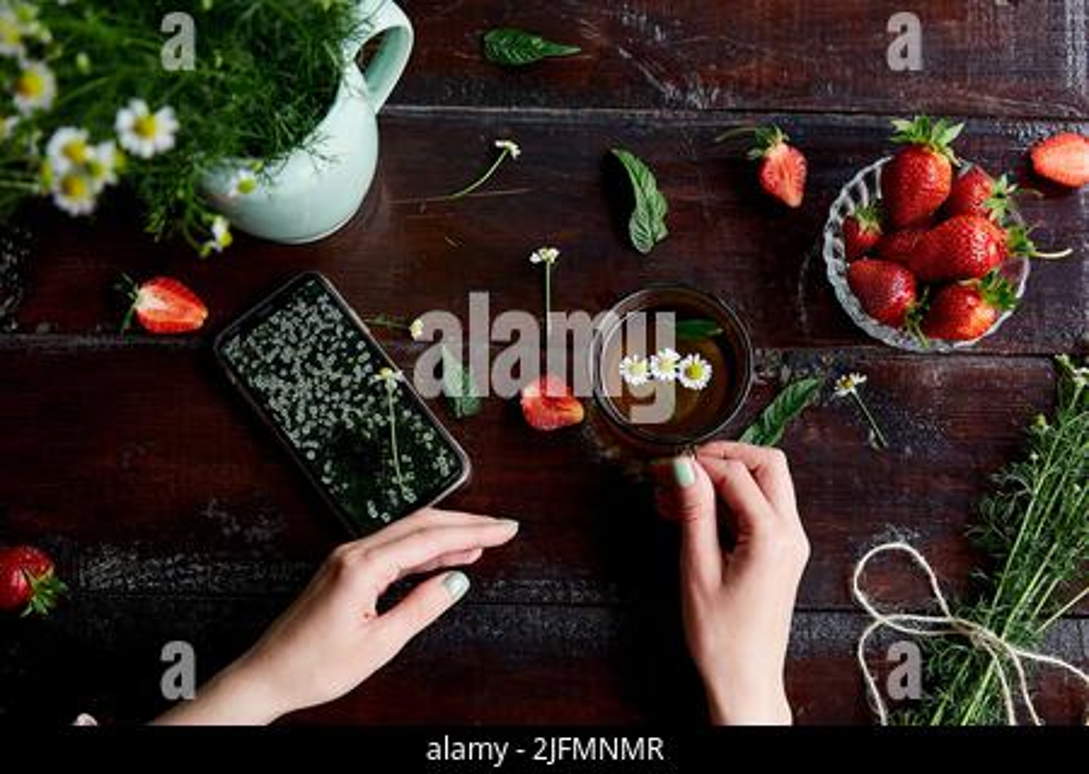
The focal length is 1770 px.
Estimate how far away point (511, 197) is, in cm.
96.7
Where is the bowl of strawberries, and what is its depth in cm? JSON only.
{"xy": [928, 245], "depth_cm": 91.4}
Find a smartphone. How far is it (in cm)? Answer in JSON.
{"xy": [340, 405], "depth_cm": 94.3}
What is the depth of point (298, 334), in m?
0.947
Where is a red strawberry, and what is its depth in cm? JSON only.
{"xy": [918, 170], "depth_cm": 91.4}
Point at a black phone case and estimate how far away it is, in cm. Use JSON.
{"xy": [381, 351], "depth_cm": 94.6}
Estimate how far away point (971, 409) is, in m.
0.957
